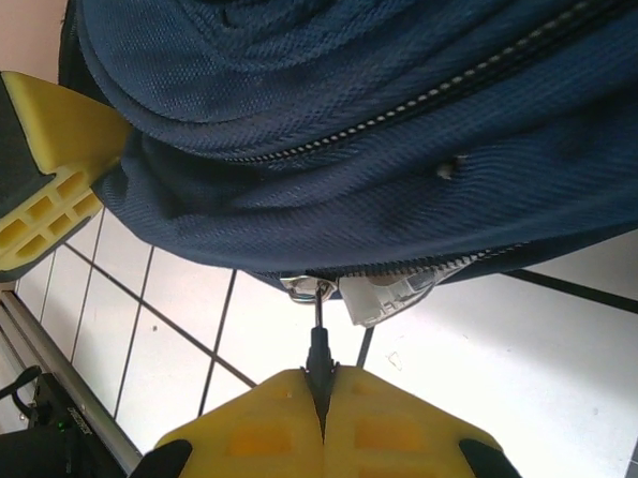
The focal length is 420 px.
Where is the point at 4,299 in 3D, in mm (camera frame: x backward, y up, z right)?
(-551, -80, -417)

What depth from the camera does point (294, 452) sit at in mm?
60

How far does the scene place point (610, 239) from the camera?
13.5 cm

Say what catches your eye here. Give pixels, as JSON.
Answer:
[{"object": "metal slider", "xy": [310, 289]}]

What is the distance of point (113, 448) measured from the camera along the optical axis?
0.326 m

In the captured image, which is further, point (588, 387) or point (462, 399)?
point (462, 399)

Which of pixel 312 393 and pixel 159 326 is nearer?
pixel 312 393

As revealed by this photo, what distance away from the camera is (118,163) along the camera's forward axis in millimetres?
144

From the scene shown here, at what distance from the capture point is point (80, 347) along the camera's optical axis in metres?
0.384

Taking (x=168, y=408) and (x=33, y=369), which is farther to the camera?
(x=33, y=369)

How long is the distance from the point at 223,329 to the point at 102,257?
0.605ft

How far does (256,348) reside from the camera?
23.5 centimetres

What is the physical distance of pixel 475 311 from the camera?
0.161 metres

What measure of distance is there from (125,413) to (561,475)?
0.296 m

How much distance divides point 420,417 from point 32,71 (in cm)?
62.4

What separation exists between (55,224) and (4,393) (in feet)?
0.993

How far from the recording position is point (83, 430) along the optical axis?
0.351m

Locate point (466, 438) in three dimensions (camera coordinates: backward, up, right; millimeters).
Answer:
(-62, -29, 22)
